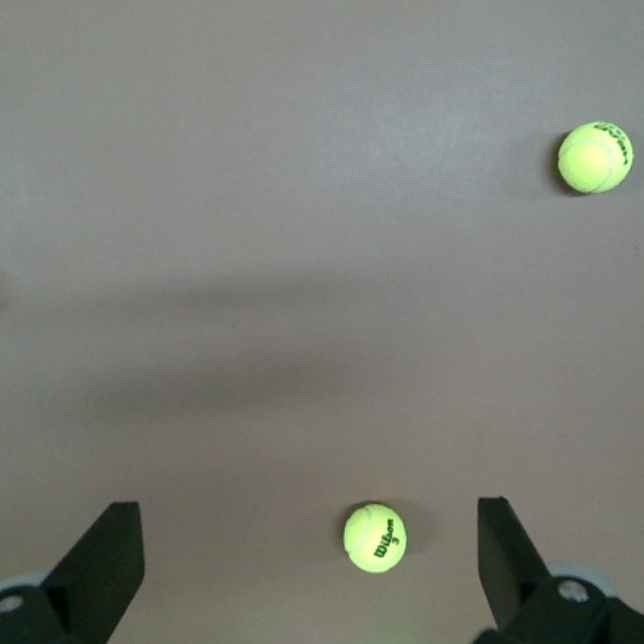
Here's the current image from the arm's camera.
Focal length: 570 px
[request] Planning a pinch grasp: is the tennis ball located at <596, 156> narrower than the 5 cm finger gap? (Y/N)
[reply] N
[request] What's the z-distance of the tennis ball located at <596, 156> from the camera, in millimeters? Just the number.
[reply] 525
